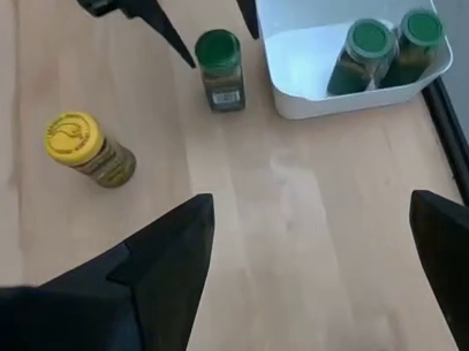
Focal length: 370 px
Q1. Turn the picture a quarter turn clockwise: would the yellow-lidded jar seen at x=81, y=149 be above or below the green-lidded jar seen at x=219, y=45?
A1. Above

Q2. Turn the picture a quarter turn clockwise: would the yellow-lidded jar seen at x=81, y=149 be above or below the green lid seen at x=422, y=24?
A2. Above

Q3. Would the green lid survive a crop that discards the left half of the image?
A3. Yes

